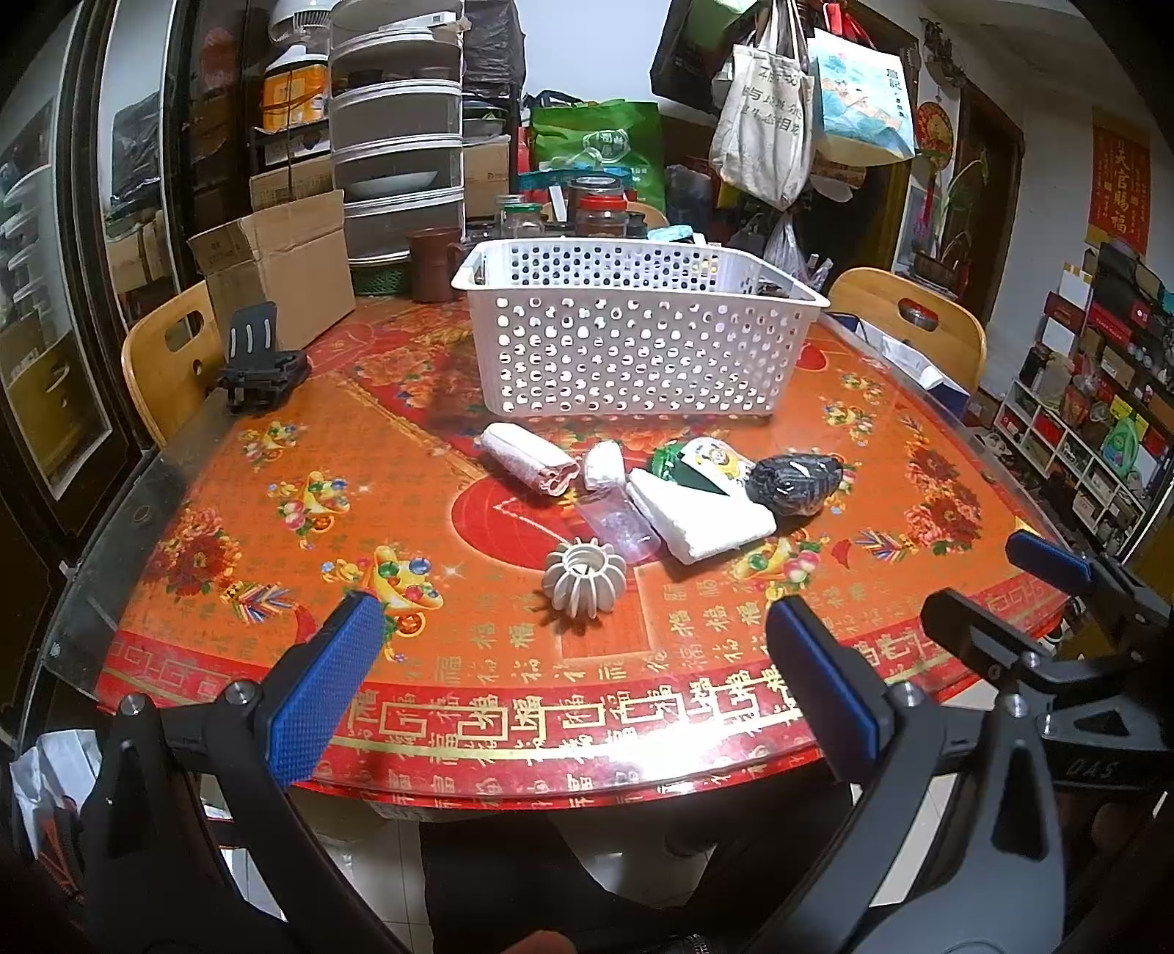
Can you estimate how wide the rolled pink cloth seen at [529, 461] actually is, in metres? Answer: 0.034 m.
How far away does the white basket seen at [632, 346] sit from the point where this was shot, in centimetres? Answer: 32.5 cm.
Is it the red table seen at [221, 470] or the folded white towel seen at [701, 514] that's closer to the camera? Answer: The folded white towel.
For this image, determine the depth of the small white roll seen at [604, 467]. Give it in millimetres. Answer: 301 mm.
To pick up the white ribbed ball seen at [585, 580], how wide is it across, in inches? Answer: 1.7 in.
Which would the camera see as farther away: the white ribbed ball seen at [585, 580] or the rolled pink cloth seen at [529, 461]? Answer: The rolled pink cloth.
